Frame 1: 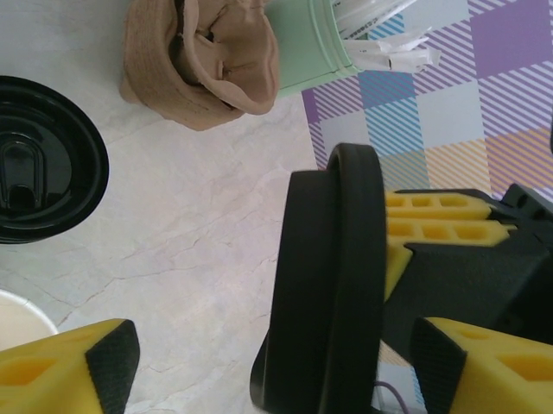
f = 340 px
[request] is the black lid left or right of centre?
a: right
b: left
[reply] b
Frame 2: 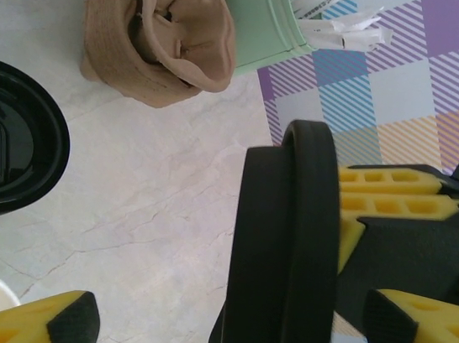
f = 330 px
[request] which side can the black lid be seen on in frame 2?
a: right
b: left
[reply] b
